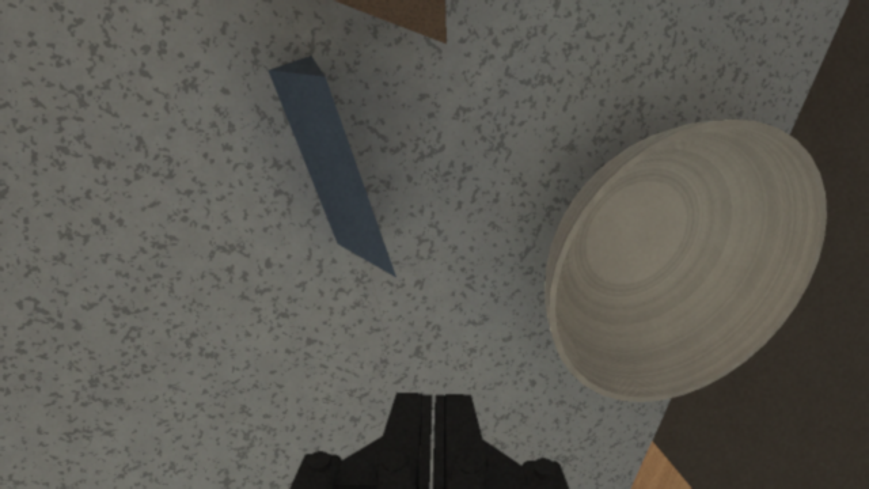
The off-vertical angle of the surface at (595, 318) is 46 degrees.
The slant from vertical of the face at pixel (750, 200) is 38 degrees.
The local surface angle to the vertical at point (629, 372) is 25 degrees.
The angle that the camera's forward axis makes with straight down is 30 degrees.
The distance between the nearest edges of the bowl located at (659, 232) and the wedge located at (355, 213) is 2.7 inches.
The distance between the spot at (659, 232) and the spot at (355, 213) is 7.0 inches.
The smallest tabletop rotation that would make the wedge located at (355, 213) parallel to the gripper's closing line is 73 degrees.
